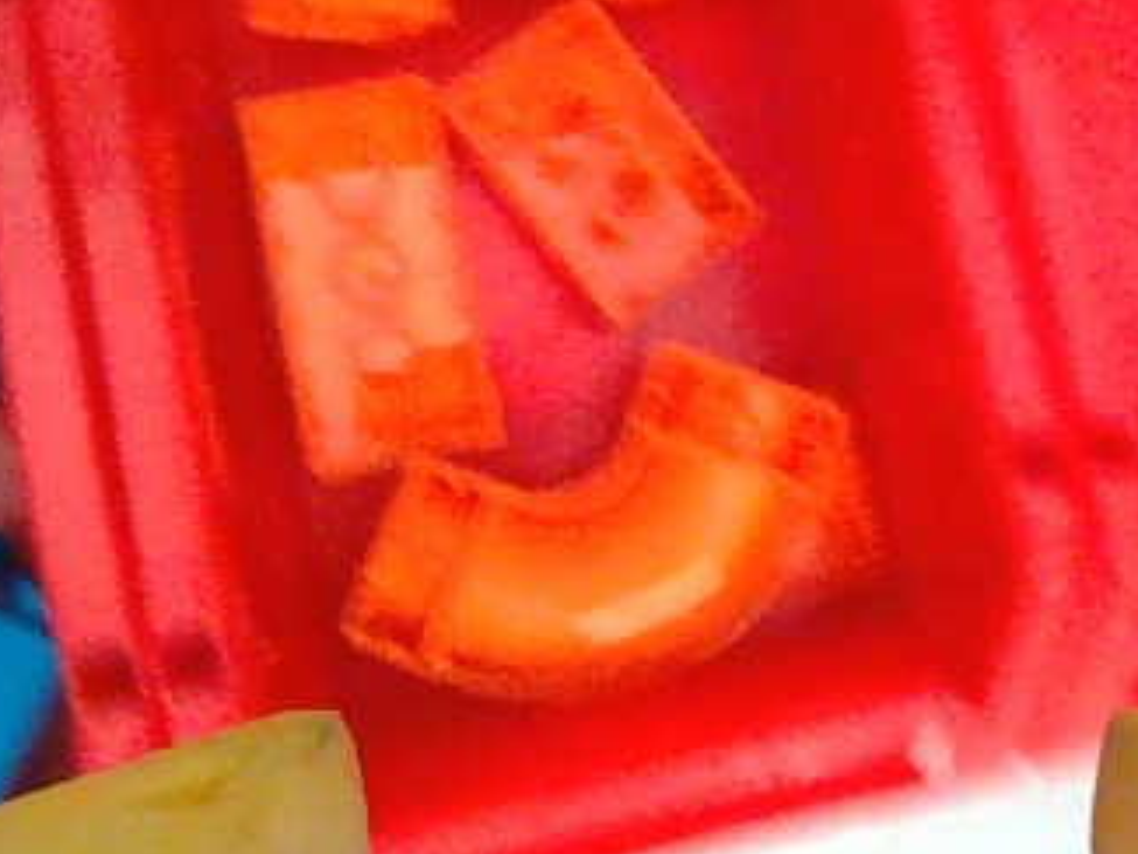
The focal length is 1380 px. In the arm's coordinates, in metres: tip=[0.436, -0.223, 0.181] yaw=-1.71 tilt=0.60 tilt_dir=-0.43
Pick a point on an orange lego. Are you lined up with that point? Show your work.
Orange lego: at (569, 117)
Spot straight below the gripper: (572, 590)
Error right in the picture ≈ 0.000 m
Error up in the picture ≈ 0.079 m
Picture right, in the arm's axes = (cos(yaw), sin(yaw)) = (cos(-1.71), sin(-1.71)) = (-0.139, -0.990)
Picture up, in the arm's axes = (-sin(yaw), cos(yaw)) = (0.990, -0.139)
Move = error right * picture right + error up * picture up = 0.000 * (-0.139, -0.990) + 0.079 * (0.990, -0.139) = (0.078, -0.011) m
New position = tip + move = (0.436, -0.223) + (0.078, -0.011) = (0.514, -0.234) m
Length of the move = sqrt(0.078^2 + (-0.011)^2) = 0.079 m
Lined up (within 0.02 m)? 0.079 >= 0.02, so no
